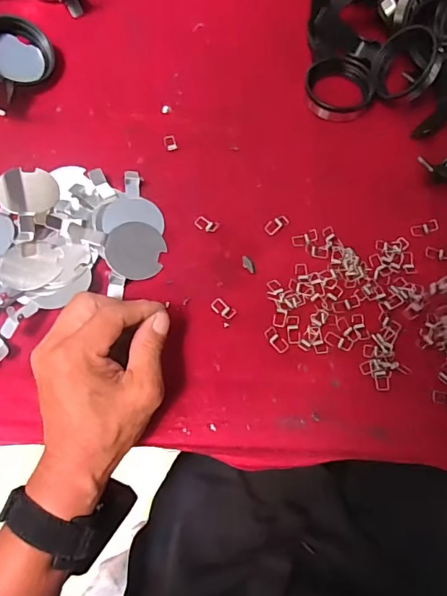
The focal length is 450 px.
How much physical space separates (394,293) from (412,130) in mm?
186

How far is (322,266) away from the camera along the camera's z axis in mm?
420

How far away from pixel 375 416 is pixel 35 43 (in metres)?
0.509

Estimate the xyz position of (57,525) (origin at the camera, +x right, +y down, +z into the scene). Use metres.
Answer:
(-0.114, 0.157, 0.312)

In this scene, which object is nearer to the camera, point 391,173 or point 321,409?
point 321,409

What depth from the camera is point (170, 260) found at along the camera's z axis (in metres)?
0.424

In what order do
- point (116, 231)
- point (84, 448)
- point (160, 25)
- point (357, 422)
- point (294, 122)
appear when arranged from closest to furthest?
1. point (84, 448)
2. point (357, 422)
3. point (116, 231)
4. point (294, 122)
5. point (160, 25)

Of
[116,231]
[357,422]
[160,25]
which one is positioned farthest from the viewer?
[160,25]

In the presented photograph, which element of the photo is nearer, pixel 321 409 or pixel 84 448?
pixel 84 448

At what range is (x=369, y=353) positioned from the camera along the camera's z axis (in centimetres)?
39.0

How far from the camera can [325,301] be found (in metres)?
0.407

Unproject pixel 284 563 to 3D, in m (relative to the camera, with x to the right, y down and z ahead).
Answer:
(0.059, 0.257, 0.432)

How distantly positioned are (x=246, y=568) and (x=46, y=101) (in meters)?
0.519

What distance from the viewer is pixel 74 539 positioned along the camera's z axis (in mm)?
317

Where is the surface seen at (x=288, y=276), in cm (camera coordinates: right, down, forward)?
(6.1, -2.0, 41.7)

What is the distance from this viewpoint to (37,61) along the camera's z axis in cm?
49.2

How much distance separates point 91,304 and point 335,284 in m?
0.215

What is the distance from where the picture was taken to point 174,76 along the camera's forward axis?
49.8 cm

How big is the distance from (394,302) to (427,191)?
127 millimetres

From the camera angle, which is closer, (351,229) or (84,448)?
(84,448)

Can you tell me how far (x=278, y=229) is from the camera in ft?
1.419

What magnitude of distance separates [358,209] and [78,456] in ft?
1.089

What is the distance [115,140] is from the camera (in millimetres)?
470
